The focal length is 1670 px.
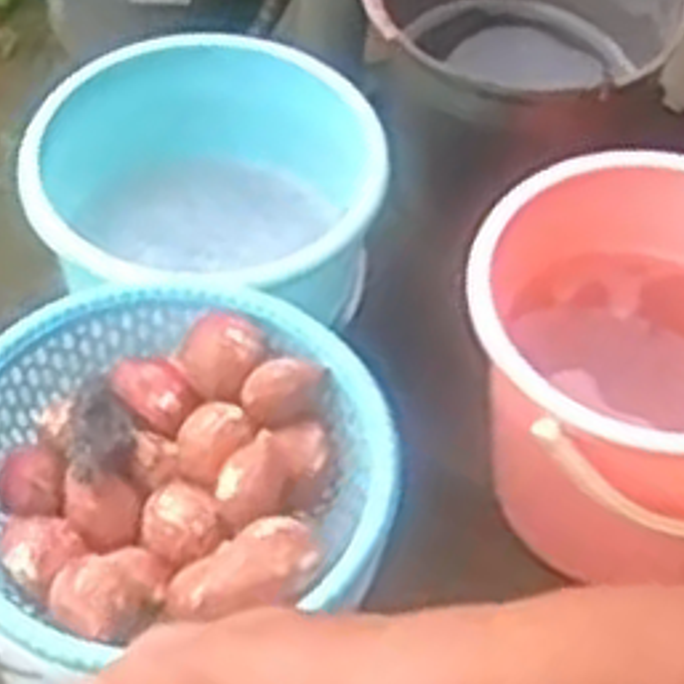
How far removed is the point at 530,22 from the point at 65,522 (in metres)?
0.909

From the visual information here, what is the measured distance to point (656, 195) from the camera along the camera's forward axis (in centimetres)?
155.1

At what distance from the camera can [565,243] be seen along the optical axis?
158.3 cm

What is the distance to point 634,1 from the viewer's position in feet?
5.982

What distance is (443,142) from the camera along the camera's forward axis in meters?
1.663

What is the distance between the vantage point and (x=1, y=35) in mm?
2487

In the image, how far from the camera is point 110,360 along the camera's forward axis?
1335 millimetres

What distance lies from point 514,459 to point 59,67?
1.205 m

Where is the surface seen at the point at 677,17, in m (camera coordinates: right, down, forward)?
(0.372, -0.359, 1.827)

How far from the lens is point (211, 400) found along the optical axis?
129.7 centimetres

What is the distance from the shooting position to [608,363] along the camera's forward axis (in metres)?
1.613

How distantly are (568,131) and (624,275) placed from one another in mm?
161

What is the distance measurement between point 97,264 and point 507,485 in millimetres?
437

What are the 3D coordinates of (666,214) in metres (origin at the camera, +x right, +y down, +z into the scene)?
(0.304, -0.120, 1.562)

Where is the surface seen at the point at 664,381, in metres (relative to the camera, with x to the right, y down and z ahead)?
(0.309, 0.038, 1.615)

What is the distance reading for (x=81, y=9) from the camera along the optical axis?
237.1cm

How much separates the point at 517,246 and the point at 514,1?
16.56 inches

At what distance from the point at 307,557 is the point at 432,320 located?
52.3cm
